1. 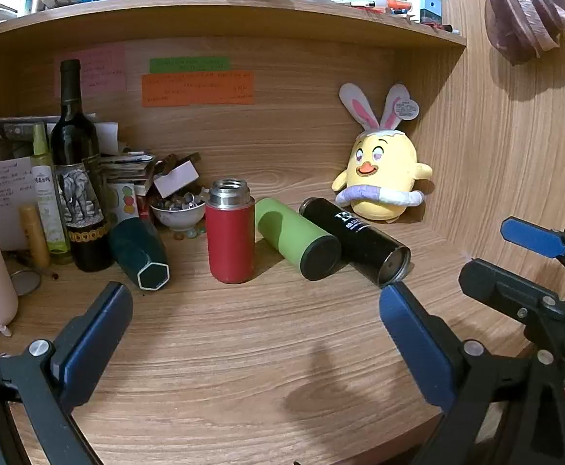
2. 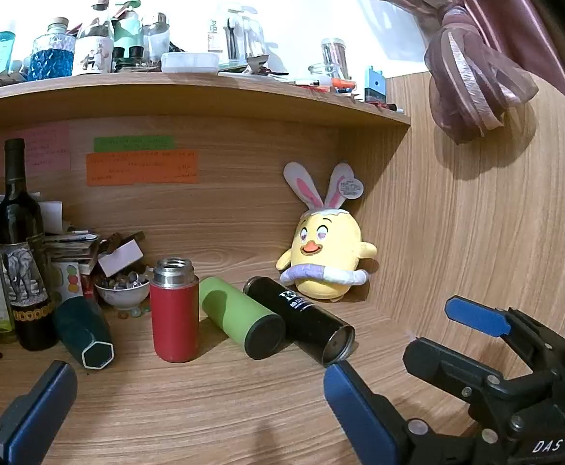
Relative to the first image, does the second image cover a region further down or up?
Up.
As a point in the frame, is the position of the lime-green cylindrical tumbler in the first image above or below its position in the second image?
Above.
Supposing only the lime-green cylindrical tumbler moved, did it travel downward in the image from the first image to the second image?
Yes.
